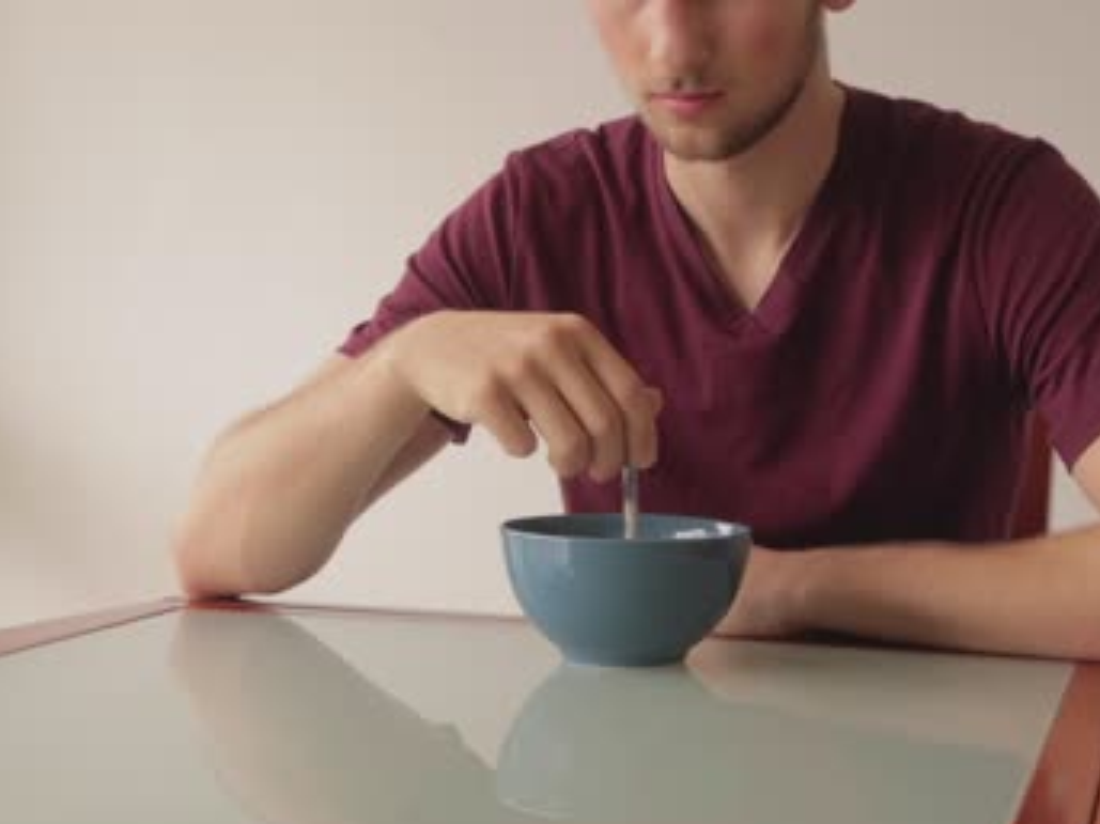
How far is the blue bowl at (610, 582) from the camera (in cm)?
78.3
